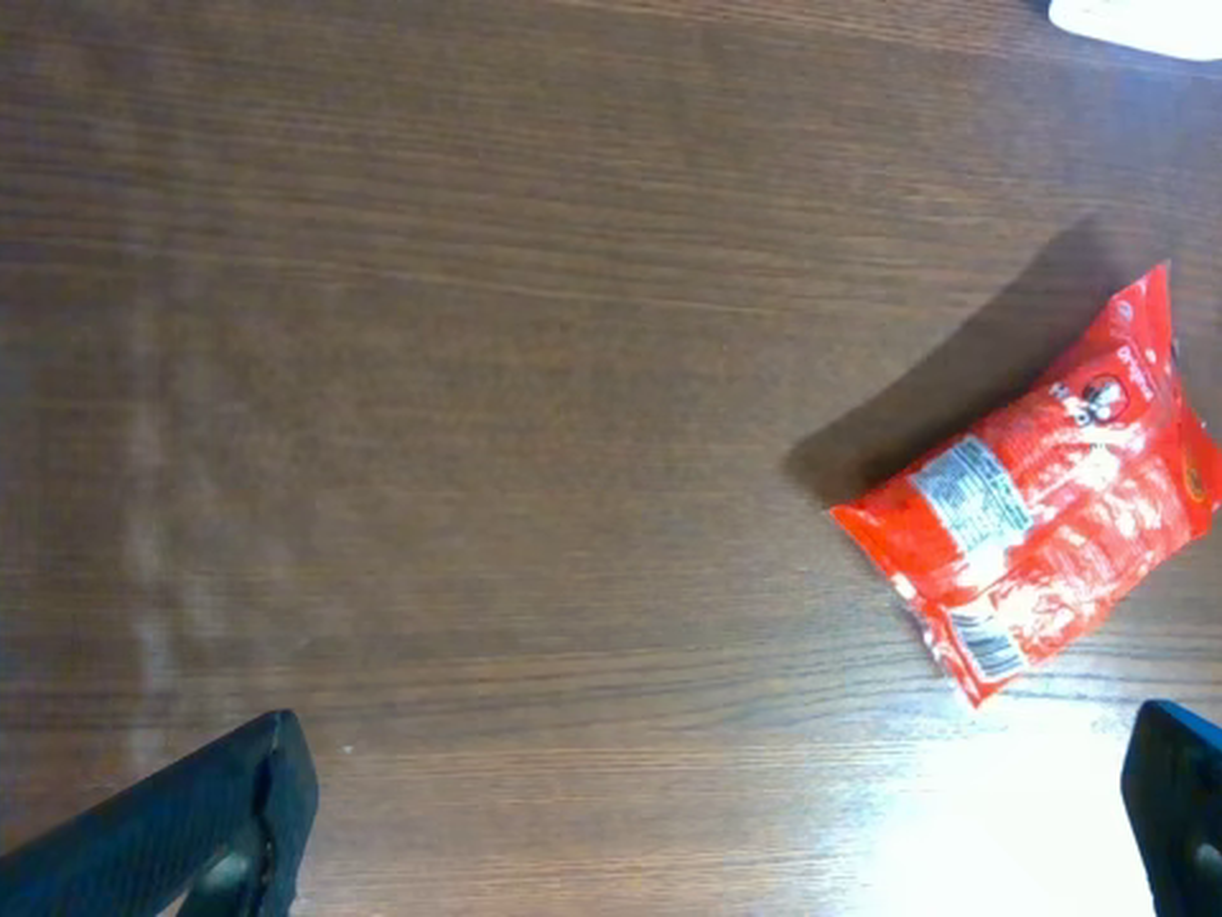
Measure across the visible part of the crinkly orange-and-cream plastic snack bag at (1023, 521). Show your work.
True size: about 13.7 cm
Edges: (911, 607), (1185, 399)
Size in pixels = sqrt((1185 - 911)^2 + (607 - 399)^2) = 344 px
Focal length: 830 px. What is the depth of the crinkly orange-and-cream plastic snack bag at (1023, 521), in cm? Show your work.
Distance from the camera = focal length * true size / size in pixels = 830 * 13.7 / 344 = 33.1 cm
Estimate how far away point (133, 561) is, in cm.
29.4
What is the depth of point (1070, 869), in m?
0.38
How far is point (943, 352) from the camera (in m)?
0.34
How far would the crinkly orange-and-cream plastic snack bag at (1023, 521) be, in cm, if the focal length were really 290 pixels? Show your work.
Distance from the camera = focal length * true size / size in pixels = 290 * 13.7 / 344 = 11.5 cm
